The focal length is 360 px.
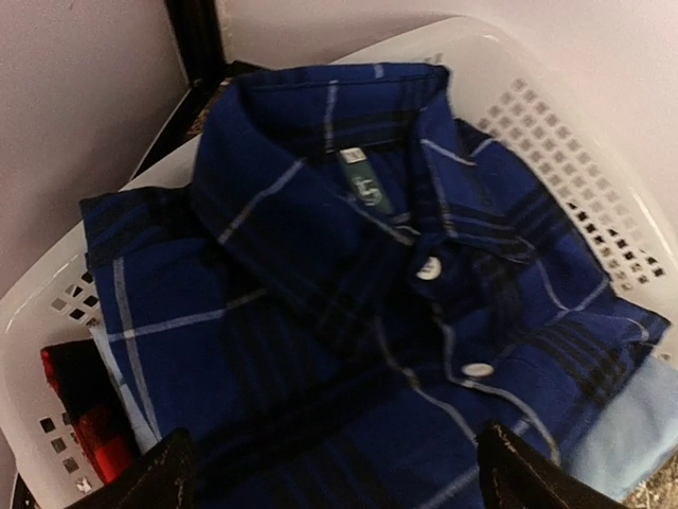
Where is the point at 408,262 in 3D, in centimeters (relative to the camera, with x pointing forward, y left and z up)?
(16.0, -3.5, -0.3)

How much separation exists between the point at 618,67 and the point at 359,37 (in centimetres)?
18.3

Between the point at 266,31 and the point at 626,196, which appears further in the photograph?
the point at 266,31

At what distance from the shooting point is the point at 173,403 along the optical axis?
116 millimetres

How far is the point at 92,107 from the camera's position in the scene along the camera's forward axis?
0.209 meters

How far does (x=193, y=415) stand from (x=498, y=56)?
0.815ft

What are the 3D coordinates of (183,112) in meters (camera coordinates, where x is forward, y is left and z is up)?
(0.279, 0.125, 0.122)

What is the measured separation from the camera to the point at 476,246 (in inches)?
6.72

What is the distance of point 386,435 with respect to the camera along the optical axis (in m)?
0.118

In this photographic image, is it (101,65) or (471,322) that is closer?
(471,322)

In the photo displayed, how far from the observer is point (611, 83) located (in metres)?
0.173

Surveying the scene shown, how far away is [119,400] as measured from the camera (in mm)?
137

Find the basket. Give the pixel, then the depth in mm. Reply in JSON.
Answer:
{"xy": [530, 95], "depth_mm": 190}

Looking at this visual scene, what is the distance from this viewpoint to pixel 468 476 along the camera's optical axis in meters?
0.102

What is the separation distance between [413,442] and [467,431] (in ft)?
0.066

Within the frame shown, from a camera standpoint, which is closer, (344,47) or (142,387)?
(142,387)

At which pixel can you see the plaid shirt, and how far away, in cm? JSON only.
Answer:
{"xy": [350, 319], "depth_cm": 14.9}

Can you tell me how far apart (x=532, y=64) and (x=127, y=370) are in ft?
0.880

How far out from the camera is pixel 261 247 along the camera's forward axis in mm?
139
